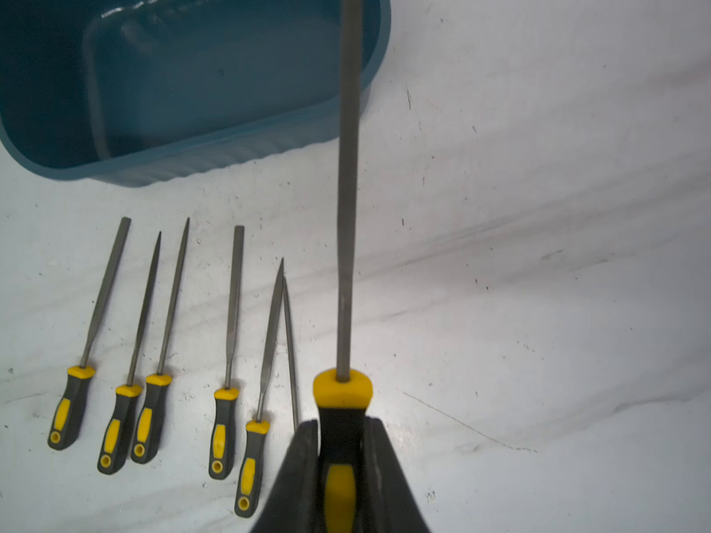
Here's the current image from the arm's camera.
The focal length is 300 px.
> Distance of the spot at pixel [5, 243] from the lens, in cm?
Around 23cm
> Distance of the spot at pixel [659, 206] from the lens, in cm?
Around 22cm
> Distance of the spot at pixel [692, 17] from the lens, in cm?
Around 22cm
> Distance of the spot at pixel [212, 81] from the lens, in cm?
Around 23cm
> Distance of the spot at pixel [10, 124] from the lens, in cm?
Around 17cm
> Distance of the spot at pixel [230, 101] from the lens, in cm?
Around 23cm
